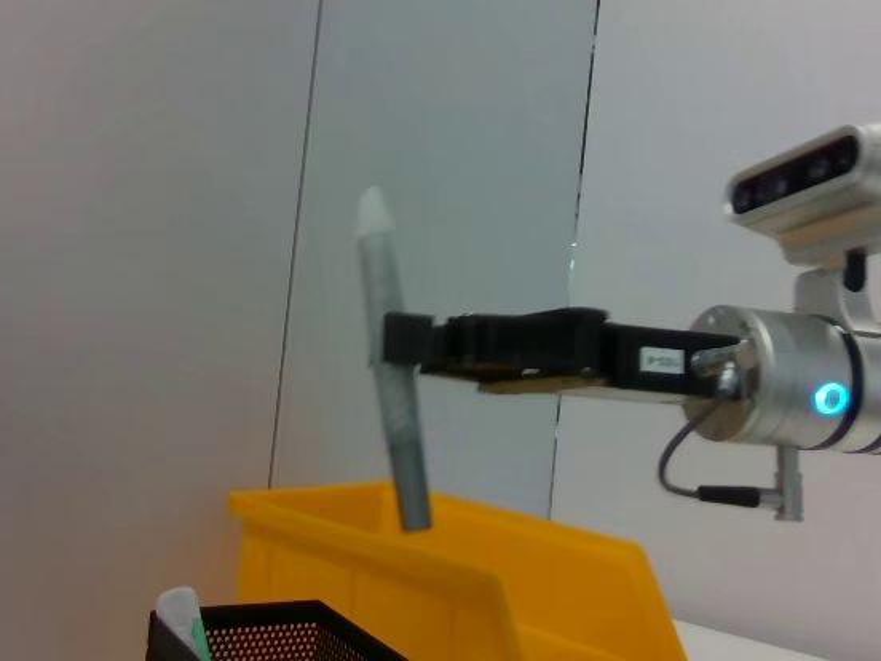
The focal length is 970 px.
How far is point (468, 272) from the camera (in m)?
0.790
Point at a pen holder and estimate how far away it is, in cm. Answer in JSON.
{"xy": [304, 629], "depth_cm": 39.2}
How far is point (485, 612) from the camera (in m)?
0.429
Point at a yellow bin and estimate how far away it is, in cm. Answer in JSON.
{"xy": [495, 585], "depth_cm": 42.5}
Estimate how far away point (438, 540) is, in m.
0.601
